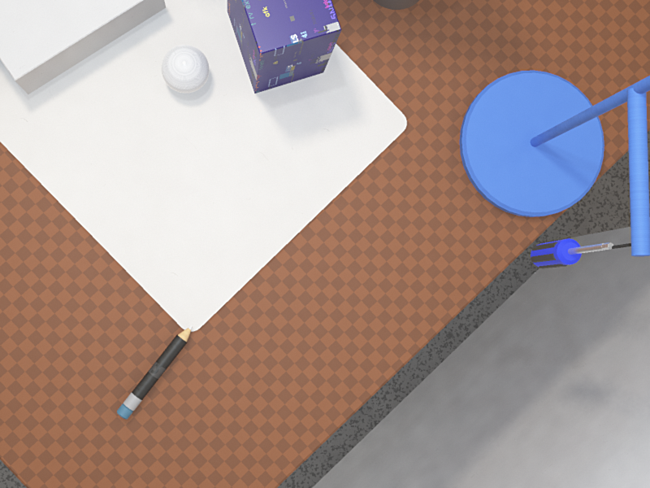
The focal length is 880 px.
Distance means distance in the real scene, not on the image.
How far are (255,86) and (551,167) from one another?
267 millimetres

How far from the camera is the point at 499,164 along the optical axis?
30.33 inches

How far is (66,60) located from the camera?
72.4cm

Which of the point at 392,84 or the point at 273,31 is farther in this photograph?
the point at 392,84

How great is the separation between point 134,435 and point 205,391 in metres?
0.068

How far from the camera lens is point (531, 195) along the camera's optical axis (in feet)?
2.532

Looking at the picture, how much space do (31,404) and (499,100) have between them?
1.552 ft

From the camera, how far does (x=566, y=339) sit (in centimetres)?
122.3

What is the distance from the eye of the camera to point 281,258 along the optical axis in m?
0.758

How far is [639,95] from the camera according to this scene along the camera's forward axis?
22.70 inches

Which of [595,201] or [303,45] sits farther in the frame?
[595,201]

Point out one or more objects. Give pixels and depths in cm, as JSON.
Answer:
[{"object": "marker", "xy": [153, 374], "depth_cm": 72.8}, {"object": "screwdriver", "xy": [562, 252], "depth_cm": 68.3}]

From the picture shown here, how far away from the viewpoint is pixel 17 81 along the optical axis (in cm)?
70.0

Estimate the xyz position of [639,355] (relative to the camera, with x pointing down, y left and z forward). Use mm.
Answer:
(124, -352, 989)

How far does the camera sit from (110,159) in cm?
74.6

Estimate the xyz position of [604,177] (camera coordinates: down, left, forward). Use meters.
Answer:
(-0.128, -0.541, 1.714)

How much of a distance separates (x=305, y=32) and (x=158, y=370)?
0.978 feet

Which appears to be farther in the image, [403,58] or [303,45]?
[403,58]
